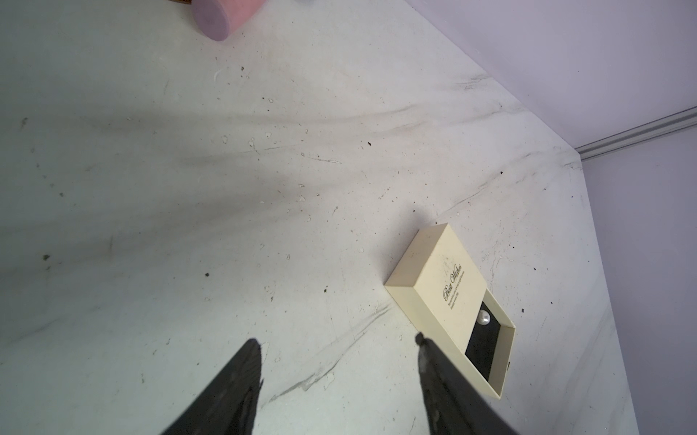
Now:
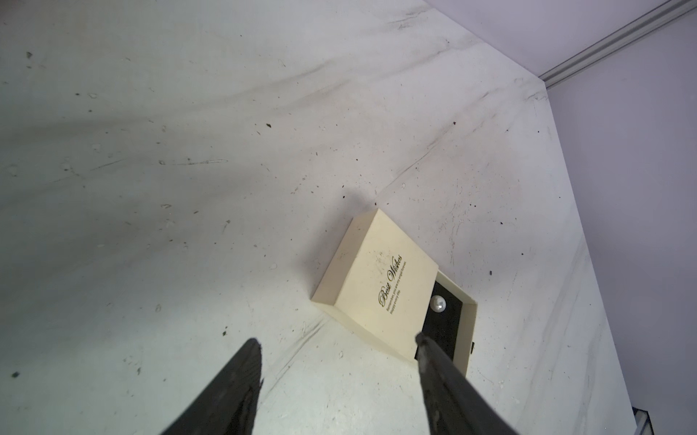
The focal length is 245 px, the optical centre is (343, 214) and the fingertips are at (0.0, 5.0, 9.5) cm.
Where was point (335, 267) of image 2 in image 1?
[407, 262]
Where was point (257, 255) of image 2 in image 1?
[352, 238]
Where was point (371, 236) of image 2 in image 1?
[441, 242]
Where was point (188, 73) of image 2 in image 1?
[325, 96]
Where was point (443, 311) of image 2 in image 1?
[486, 324]
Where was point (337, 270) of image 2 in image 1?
[410, 264]
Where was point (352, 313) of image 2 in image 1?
[425, 297]
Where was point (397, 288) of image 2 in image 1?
[456, 290]
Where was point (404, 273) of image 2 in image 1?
[462, 280]
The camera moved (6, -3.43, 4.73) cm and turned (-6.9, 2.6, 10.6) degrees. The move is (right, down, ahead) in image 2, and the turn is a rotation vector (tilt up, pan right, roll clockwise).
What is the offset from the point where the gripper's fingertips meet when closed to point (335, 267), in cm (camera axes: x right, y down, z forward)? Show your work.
In image 1: (407, 262)
Lens distortion: small
With the camera's turn undone = (407, 262) rotated by (6.9, -2.6, -10.6) degrees = (399, 221)
Shift in x = 399 - 335 = 64 px
Pixels from centre = 399 - 343 = 56 px
Depth = (focal length * move right - pixels from centre * move ahead) / shift = (245 * 6 - 56 * 4.73) / 64 = (1470 - 264.88) / 64 = 1205.12 / 64 = 18.8 cm
Right of the camera ≈ -0.6 cm
Down from the camera ≈ 3.8 cm
From the fingertips = (right, down, depth) - fingertips = (-0.6, 3.8, 18.8) - (0.0, 5.0, 9.5) = (-0.6, -1.2, 9.3) cm
Between the fingers? no
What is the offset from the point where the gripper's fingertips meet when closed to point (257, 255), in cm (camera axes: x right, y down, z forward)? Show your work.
In image 1: (352, 238)
Lens distortion: small
With the camera's turn undone = (352, 238) rotated by (6.9, -2.6, -10.6) degrees = (342, 208)
Shift in x = 342 - 257 = 85 px
Pixels from centre = 342 - 343 = -1 px
Depth = (focal length * move right - pixels from centre * move ahead) / shift = (245 * 6 - (-1) * 4.73) / 85 = (1470 - (-4.73)) / 85 = 1474.73 / 85 = 17.3 cm
Right of the camera ≈ -6.0 cm
Down from the camera ≈ 2.7 cm
From the fingertips = (right, down, depth) - fingertips = (-6.0, 2.7, 17.3) - (0.0, 5.0, 9.5) = (-6.0, -2.3, 7.8) cm
Between the fingers? no
